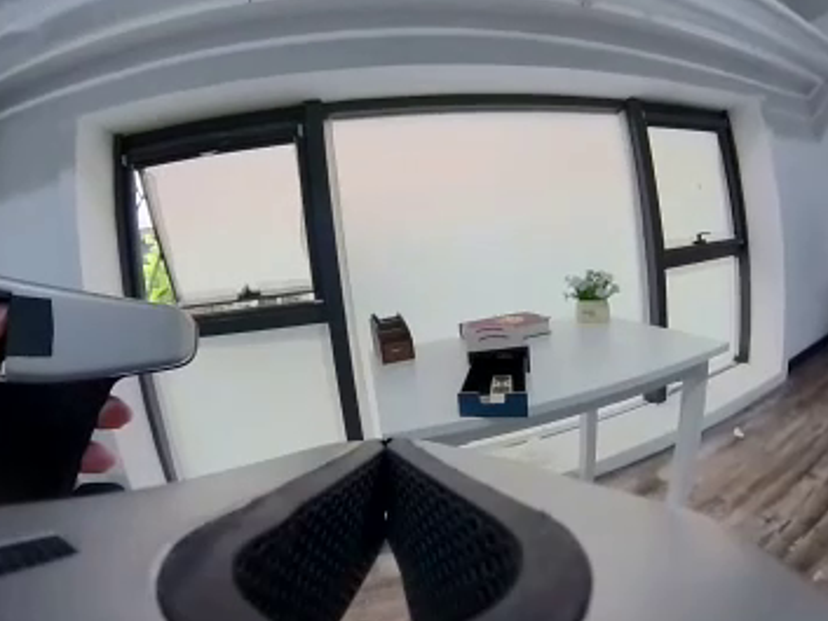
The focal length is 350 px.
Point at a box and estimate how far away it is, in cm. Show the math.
Location: (510, 362)
Edge pixels: (465, 381), (526, 381)
Size in the image = 526 - 465 = 61 px
True size ≈ 13.1 cm
Distance from the camera = focal length * true size / size in the image = 350 * 13.1 / 61 = 75.2 cm
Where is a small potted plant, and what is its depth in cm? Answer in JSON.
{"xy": [594, 291], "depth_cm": 111.6}
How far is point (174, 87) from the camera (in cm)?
111.0
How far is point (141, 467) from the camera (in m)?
1.219
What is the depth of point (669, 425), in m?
1.412
